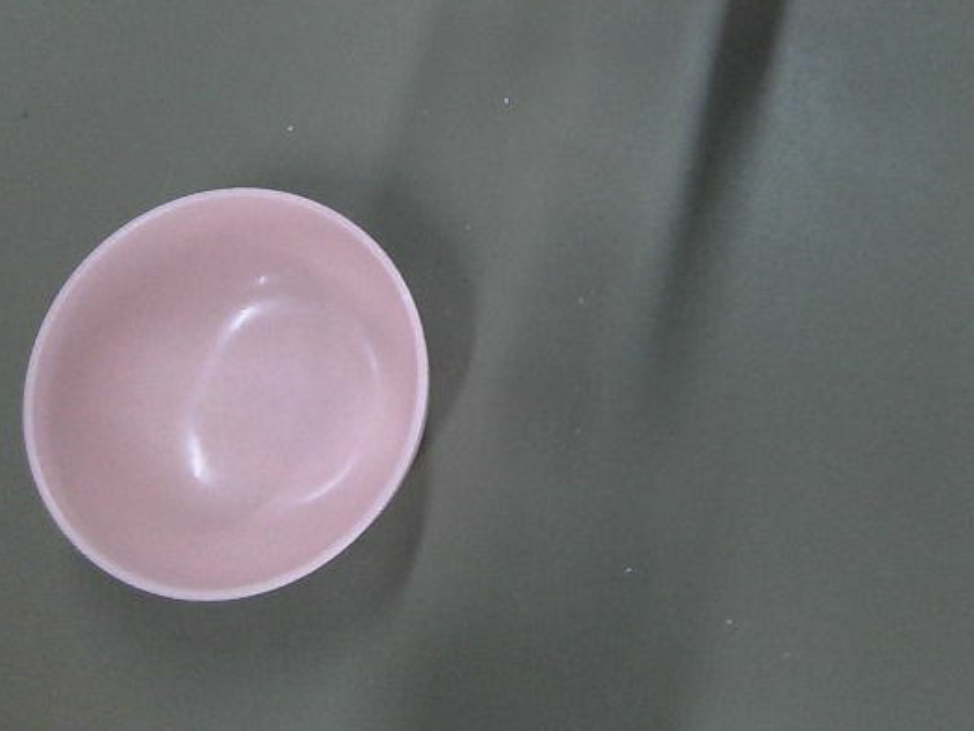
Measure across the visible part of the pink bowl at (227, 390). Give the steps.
Real span ≈ 13.5 cm
Edge pixels: (75, 544), (375, 244)
Apparent span = √((375 − 75)² + (544 − 244)²) = 424 px
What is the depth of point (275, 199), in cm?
29.8
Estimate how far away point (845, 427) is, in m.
0.319
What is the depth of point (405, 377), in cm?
30.8
